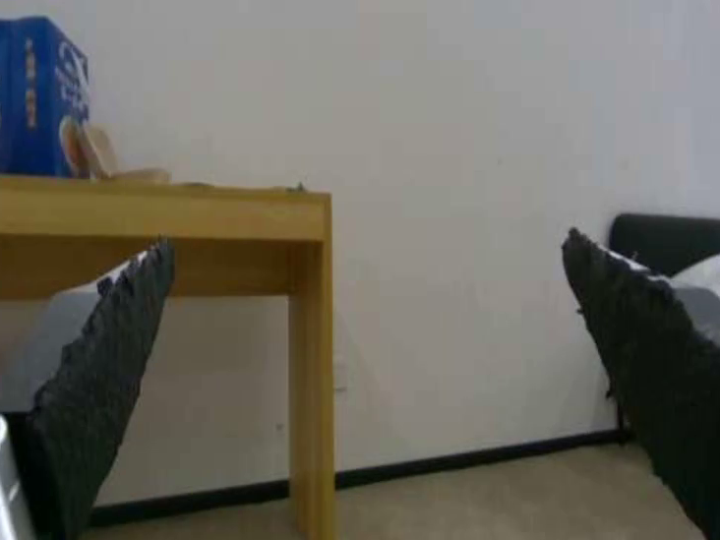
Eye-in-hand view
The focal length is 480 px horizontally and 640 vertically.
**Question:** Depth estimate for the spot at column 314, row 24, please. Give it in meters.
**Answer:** 1.804 meters

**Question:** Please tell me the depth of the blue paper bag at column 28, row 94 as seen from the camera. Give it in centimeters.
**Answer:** 115.4 centimeters

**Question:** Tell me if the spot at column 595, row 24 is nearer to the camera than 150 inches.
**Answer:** Yes

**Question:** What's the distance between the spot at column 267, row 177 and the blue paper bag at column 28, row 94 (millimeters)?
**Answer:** 775 millimeters

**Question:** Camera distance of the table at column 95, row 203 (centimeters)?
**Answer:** 119.2 centimeters

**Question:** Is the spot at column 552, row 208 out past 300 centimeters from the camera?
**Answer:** No

